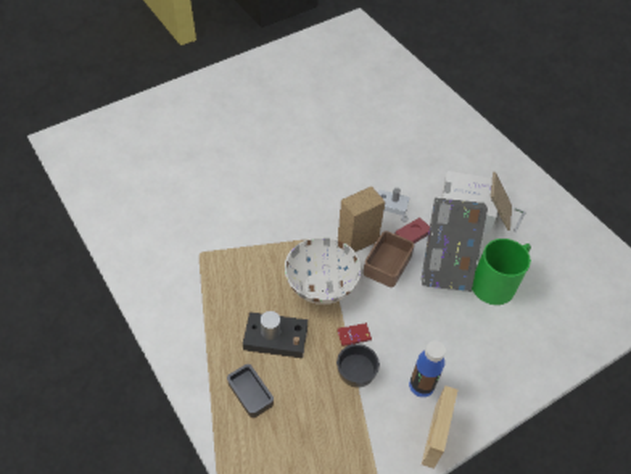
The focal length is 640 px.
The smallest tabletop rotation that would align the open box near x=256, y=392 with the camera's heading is 37 degrees.
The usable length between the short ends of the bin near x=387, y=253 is 0.086 m.
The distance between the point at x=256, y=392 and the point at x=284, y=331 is 0.121 m.
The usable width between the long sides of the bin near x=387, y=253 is 0.061 m.
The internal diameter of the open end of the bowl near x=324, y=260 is 0.135 m.
